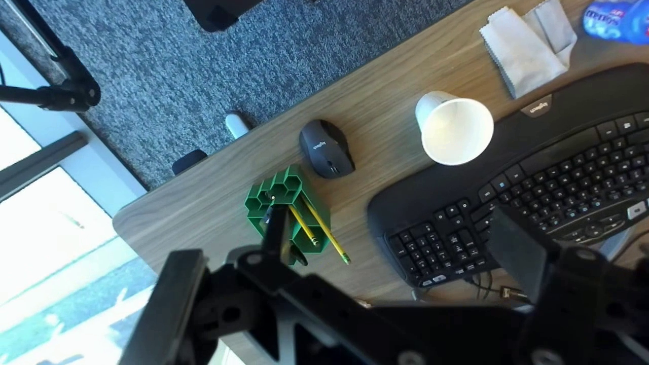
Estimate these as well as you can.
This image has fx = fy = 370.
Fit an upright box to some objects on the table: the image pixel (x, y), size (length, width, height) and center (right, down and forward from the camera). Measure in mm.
white paper cup: [455, 131], [85, 84, 106], [169, -83, 519] mm
black computer mouse: [324, 145], [96, 64, 39], [5, -53, 576] mm

